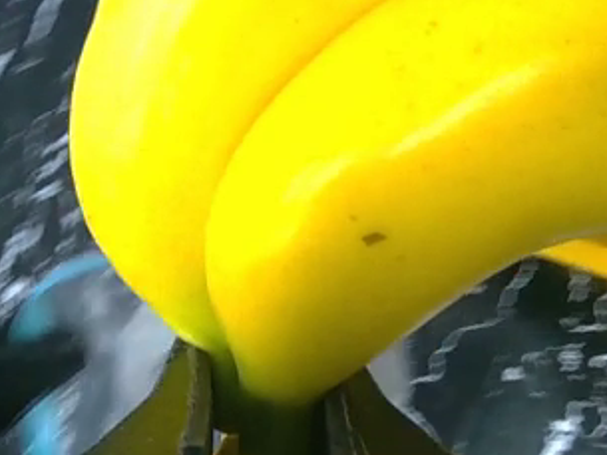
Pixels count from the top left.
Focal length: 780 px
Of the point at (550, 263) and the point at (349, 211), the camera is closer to the point at (349, 211).
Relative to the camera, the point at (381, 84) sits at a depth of 9.1 cm.
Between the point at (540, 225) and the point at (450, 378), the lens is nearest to the point at (540, 225).
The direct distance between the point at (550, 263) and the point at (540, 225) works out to 32.7 cm.
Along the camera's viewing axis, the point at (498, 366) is 40.7 cm out.
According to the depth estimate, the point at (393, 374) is 43.3 cm from the camera.
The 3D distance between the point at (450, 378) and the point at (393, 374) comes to 3.3 cm.
